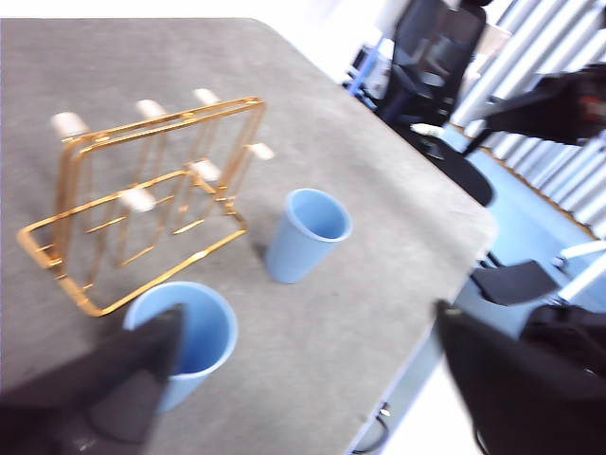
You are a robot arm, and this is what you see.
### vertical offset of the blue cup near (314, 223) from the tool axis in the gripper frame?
down: 11.4 centimeters

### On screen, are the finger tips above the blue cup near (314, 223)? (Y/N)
N

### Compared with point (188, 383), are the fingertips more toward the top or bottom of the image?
top

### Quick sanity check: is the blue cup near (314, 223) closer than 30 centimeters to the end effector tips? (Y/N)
N

